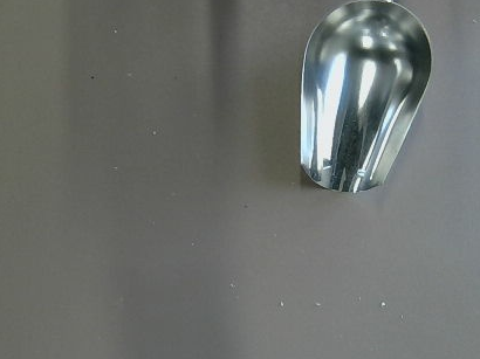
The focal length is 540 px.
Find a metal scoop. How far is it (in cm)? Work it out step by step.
Position in the image: (368, 56)
Endpoints: (307, 47), (431, 54)
Size in pixels = sqrt((431 - 307)^2 + (54 - 47)^2) = 124 px
Real size: about 9.3 cm
Depth = focal length * real size / size in pixels = 540 * 9.3 / 124 = 40.5 cm
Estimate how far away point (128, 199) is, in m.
0.443
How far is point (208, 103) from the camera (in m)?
0.448
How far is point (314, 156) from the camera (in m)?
0.427
